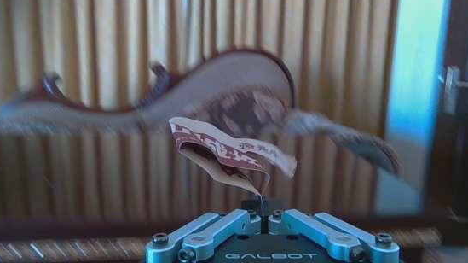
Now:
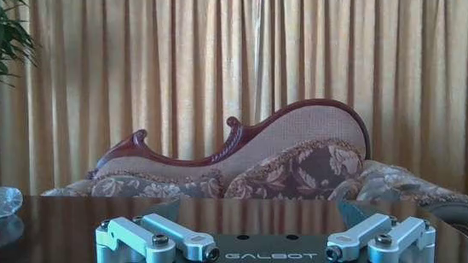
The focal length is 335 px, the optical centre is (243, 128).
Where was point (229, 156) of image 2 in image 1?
[154, 104]
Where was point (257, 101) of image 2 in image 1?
[184, 48]
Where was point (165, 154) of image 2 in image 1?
[84, 102]
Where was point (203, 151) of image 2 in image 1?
[127, 99]
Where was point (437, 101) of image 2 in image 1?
[360, 56]
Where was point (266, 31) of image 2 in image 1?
out of view
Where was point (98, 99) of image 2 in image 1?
[1, 39]
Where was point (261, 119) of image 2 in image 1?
[189, 67]
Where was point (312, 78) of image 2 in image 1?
[243, 27]
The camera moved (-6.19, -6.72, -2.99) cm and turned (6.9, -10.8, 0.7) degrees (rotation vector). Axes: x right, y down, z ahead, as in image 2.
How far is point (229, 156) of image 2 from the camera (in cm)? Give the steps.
Match in image 1: (154, 104)
Lens distortion: small
Without the rotation = (154, 104) rotated by (-6.9, 10.8, -0.7) degrees = (219, 145)
Disparity in y = 145 - 156 = -11 px
Pixels from centre = 145 - 128 = 17 px
Depth = (focal length · move down - pixels from centre · move ahead) / disparity = (335 · (-6.72) - 17 · (-2.99)) / (-11) = (-2251.2 - (-50.83)) / (-11) = -2200.37 / (-11) = 200.0 cm
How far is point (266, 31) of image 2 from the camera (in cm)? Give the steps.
Match in image 1: out of view, so can't triangulate
Estimated depth ≈ 247.3 cm
